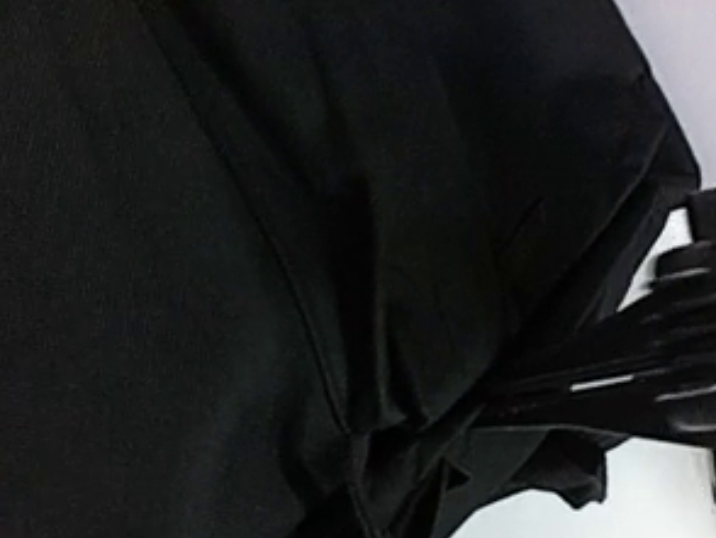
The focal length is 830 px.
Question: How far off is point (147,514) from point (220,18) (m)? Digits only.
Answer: 0.124

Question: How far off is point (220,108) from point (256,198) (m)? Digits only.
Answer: 0.025

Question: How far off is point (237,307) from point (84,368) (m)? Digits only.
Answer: 0.043

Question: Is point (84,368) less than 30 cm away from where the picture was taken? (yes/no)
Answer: Yes.

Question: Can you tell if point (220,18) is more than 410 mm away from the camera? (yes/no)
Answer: No.

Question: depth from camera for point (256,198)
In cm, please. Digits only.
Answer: 21.4

